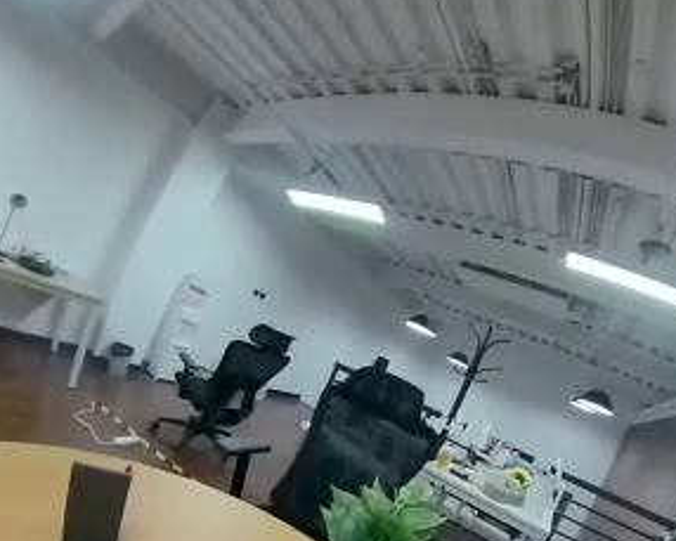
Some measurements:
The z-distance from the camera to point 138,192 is 365 cm.
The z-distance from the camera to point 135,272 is 357 cm.
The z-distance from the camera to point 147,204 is 375 cm.
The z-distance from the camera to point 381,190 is 440 cm.
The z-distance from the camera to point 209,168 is 397 cm.
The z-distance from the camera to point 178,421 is 263 cm.
